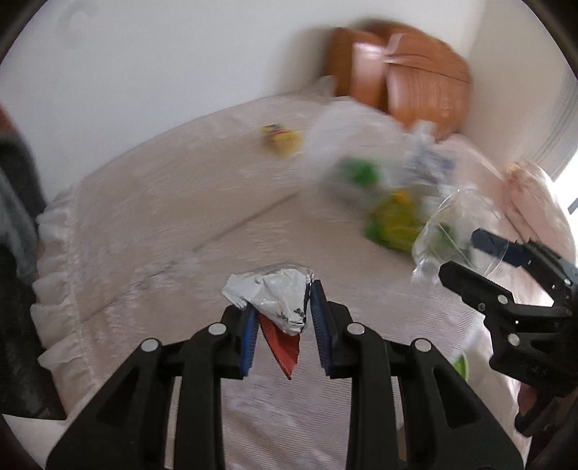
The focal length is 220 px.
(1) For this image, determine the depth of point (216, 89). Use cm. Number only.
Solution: 36.7
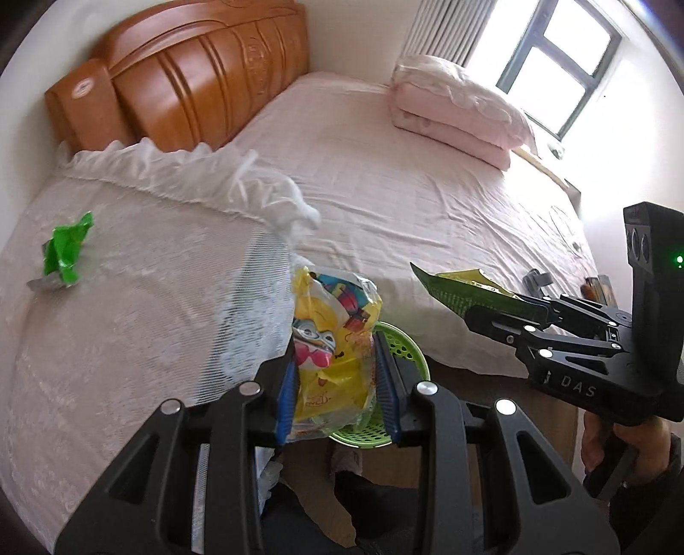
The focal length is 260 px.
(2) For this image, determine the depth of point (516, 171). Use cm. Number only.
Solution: 112.9
